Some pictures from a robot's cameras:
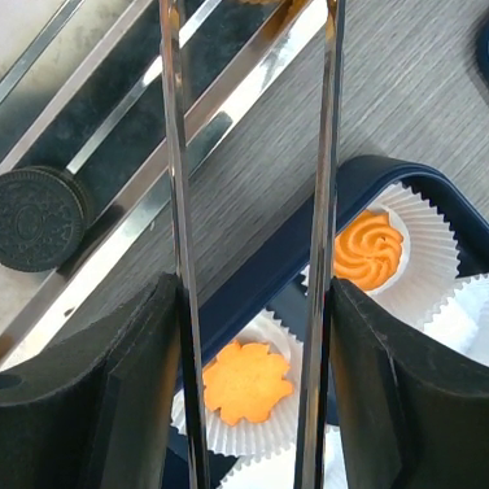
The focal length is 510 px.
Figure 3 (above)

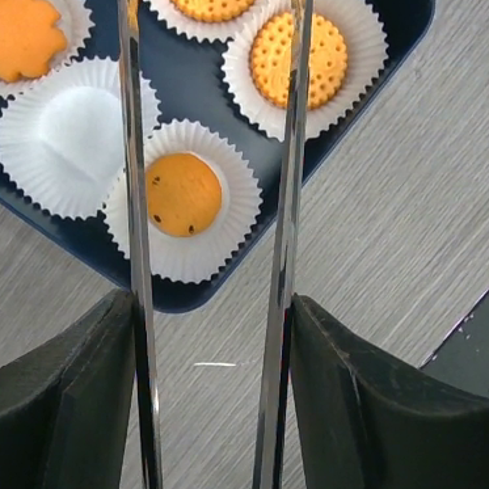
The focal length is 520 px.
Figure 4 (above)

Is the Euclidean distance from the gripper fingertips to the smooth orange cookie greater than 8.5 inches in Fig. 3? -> No.
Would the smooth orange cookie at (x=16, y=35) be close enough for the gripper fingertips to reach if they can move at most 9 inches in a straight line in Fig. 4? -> Yes.
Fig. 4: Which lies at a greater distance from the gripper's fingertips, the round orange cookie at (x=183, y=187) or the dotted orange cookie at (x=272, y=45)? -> The dotted orange cookie.
